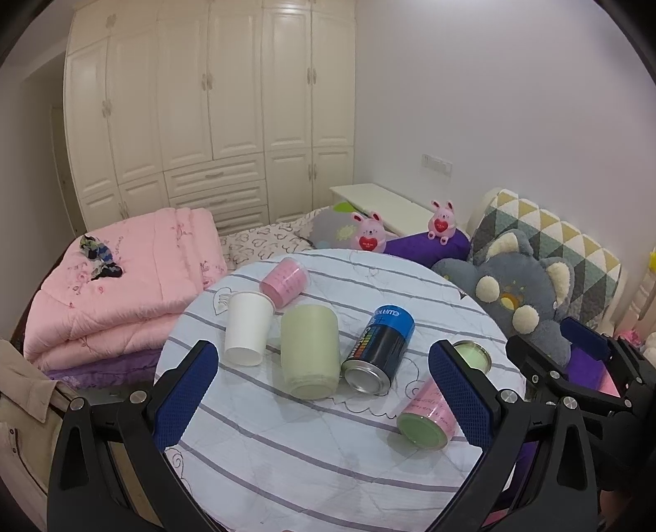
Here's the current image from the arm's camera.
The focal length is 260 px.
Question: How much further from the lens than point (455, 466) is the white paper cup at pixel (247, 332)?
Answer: Relative to point (455, 466), the white paper cup at pixel (247, 332) is further back by 11.4 cm.

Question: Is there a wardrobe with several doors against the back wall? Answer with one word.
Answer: Yes

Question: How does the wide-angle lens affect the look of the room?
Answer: It makes straight lines look curved

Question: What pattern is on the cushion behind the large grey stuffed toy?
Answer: Triangles

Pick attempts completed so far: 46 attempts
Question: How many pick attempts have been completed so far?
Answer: 46 attempts

